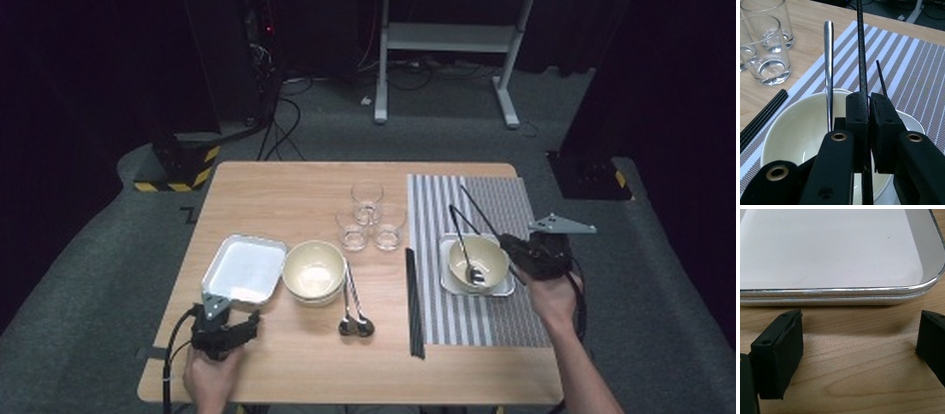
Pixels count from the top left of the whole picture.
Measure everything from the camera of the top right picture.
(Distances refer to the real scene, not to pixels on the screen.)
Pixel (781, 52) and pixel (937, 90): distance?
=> 0.246 m
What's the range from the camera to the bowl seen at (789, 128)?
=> 0.196 m
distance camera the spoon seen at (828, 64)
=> 0.199 m
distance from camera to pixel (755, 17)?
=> 0.282 m
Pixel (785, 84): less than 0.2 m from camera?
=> No
